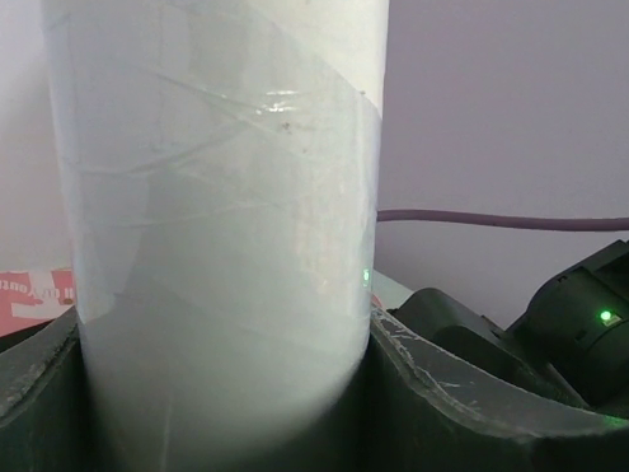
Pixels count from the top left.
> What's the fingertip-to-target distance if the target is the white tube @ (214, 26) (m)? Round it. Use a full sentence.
Measured from the fingertips, the white tube @ (214, 26) is 0.09 m away.
